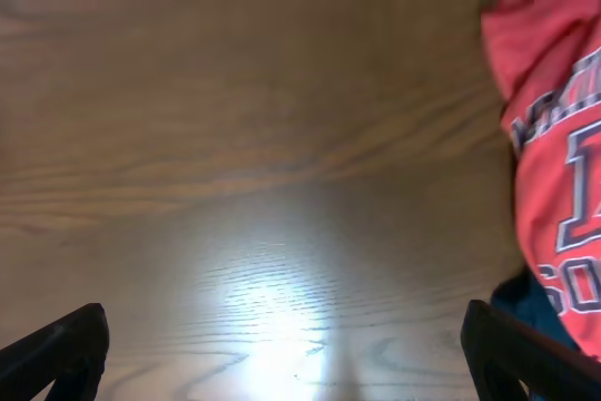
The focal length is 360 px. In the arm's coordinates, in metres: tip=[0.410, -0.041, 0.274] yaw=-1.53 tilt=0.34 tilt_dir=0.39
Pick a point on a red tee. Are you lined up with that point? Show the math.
Red tee: pixel (574, 189)
Going straight down, the gripper lands at: (315, 202)
Error right in the image ≈ 0.221 m
Error up in the image ≈ 0.021 m
Image right, in the arm's axes = (cos(yaw), sin(yaw)) = (cos(-1.53), sin(-1.53)) = (0.041, -0.999)
Image up, in the arm's axes = (-sin(yaw), cos(yaw)) = (0.999, 0.041)
Move = error right × image right + error up × image up = 0.221 × (0.041, -0.999) + 0.021 × (0.999, 0.041) = (0.030, -0.220) m
Target = tip + move = (0.410, -0.041) + (0.030, -0.220) = (0.440, -0.261) m
Length of the move = √(0.030² + (-0.220)²) = 0.222 m
Lined up (within 0.02 m)? 0.222 ≥ 0.02, so no
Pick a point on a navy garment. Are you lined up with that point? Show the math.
Navy garment: pixel (529, 300)
Going straight down, the gripper lands at: (315, 202)
Error right in the image ≈ 0.203 m
Error up in the image ≈ -0.084 m
Image right, in the arm's axes = (cos(yaw), sin(yaw)) = (cos(-1.53), sin(-1.53)) = (0.041, -0.999)
Image up, in the arm's axes = (-sin(yaw), cos(yaw)) = (0.999, 0.041)
Move = error right × image right + error up × image up = 0.203 × (0.041, -0.999) + (-0.084) × (0.999, 0.041) = (-0.076, -0.206) m
Target = tip + move = (0.410, -0.041) + (-0.076, -0.206) = (0.334, -0.247) m
Length of the move = √((-0.076)² + (-0.206)²) = 0.220 m
Lined up (within 0.02 m)? 0.220 ≥ 0.02, so no
